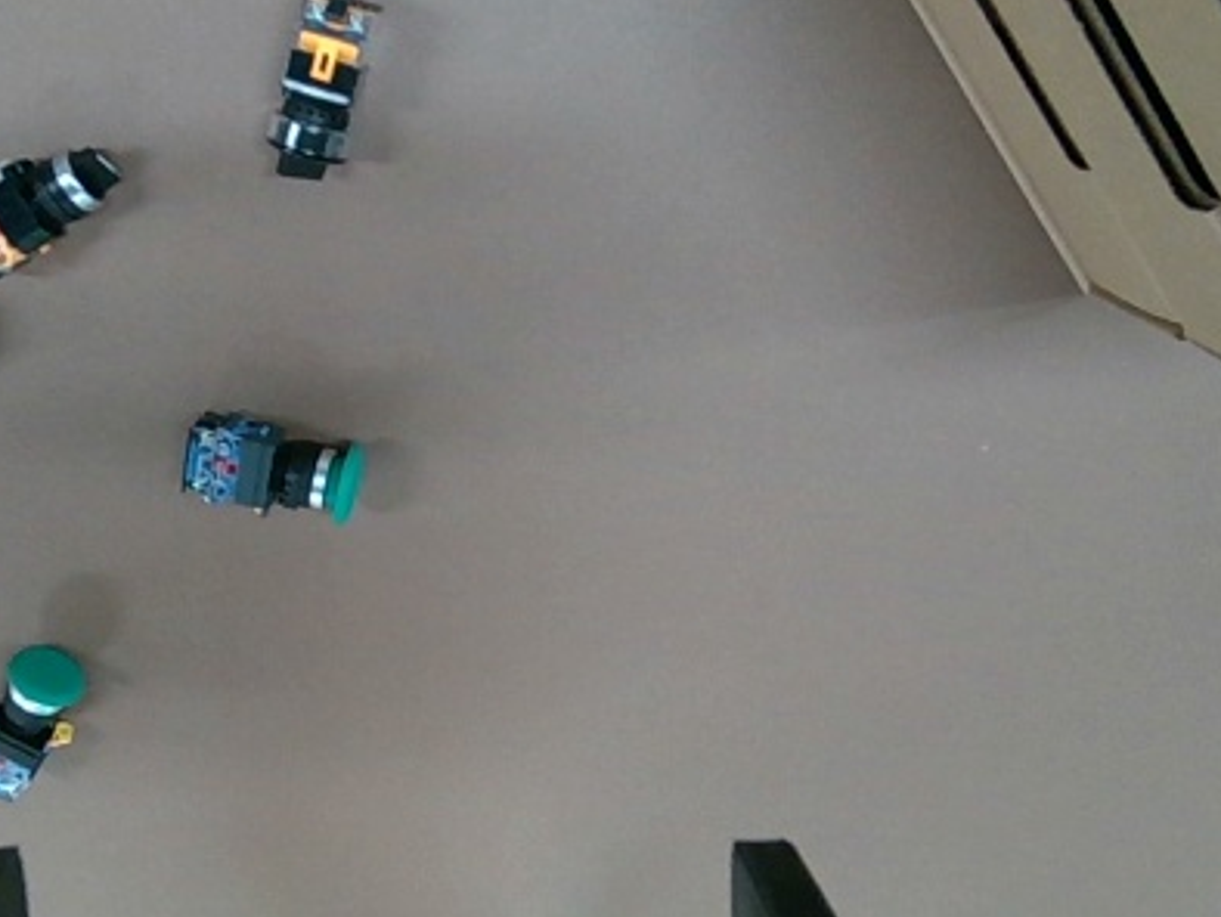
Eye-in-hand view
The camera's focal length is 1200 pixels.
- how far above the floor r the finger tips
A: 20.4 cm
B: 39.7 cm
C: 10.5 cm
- B
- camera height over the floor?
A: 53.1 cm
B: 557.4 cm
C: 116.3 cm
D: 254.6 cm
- A
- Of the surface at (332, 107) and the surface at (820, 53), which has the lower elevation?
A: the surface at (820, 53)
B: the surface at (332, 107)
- A
